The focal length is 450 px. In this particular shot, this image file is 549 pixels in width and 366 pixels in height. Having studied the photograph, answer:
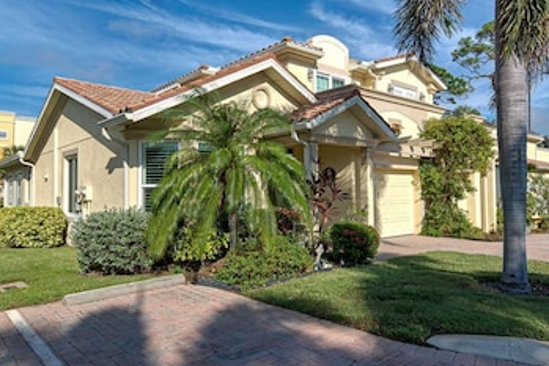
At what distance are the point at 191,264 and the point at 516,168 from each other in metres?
6.28

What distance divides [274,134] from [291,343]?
6.44 meters

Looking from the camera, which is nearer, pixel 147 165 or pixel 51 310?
pixel 51 310

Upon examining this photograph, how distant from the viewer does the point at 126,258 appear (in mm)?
9187

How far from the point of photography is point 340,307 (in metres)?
6.82

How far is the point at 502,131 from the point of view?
7726mm

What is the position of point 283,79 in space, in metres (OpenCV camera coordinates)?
(0.26, -2.97, 12.66)

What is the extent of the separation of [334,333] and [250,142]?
4422 millimetres

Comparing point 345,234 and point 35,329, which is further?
point 345,234

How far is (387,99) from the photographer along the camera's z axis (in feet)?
54.4

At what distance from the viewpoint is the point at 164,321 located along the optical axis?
6.50 m

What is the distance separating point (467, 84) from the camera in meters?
36.4

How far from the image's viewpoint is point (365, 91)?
1521 cm

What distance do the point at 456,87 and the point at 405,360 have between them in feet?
116

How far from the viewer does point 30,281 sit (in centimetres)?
894

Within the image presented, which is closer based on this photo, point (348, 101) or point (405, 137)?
point (348, 101)

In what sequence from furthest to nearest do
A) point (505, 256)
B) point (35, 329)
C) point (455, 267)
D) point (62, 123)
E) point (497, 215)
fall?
point (497, 215)
point (62, 123)
point (455, 267)
point (505, 256)
point (35, 329)

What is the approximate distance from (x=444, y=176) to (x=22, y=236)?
1428 cm

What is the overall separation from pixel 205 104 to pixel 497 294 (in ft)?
20.7

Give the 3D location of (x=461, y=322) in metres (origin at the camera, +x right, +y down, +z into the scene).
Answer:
(2.33, 1.72, 5.90)

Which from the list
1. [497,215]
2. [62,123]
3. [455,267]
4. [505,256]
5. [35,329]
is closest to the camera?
[35,329]

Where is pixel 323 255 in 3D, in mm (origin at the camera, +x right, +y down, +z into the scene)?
(1129, 1642, 10797)

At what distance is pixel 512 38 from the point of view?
22.1 feet
